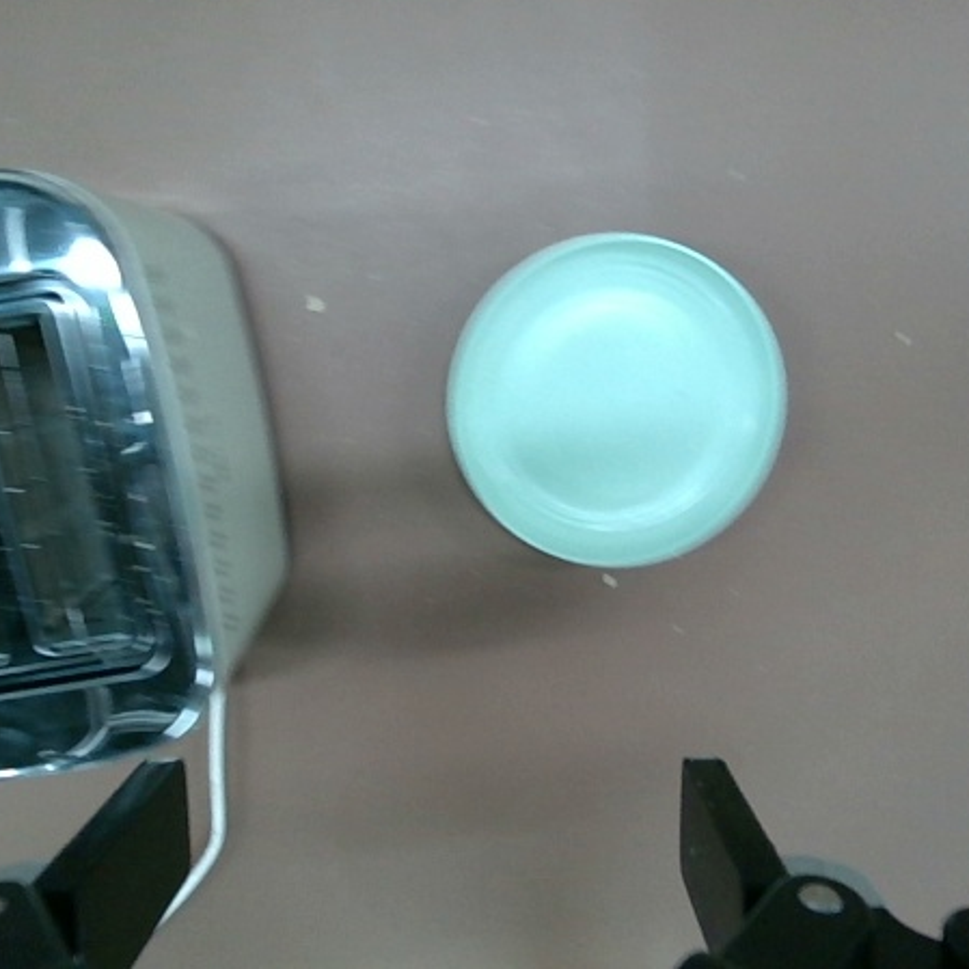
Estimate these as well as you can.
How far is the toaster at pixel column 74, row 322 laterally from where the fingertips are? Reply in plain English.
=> Roughly 0.151m to the left for the toaster at pixel column 74, row 322.
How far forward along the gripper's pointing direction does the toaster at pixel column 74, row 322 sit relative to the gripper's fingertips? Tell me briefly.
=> About 0.167m, forward only.
